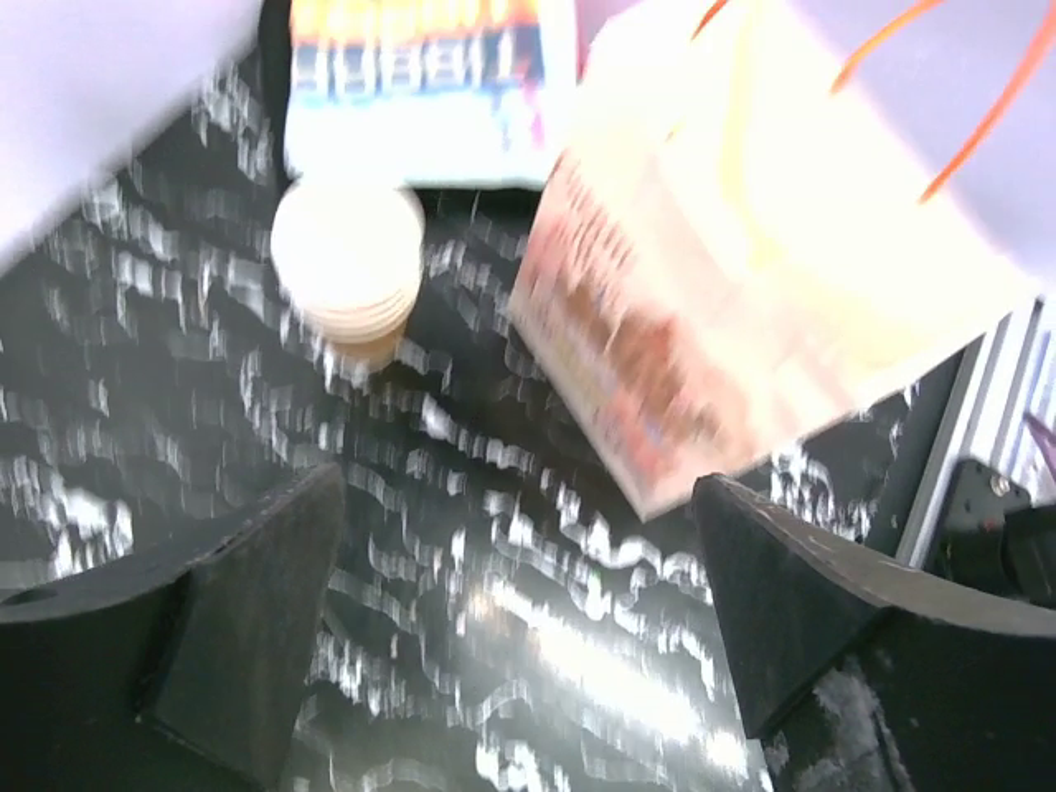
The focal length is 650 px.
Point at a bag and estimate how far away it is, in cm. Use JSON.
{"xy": [738, 276], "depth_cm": 28.5}
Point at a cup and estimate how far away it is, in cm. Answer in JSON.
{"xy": [347, 240], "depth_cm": 38.4}
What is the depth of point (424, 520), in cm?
48.4
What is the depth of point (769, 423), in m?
0.319
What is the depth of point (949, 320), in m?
0.298
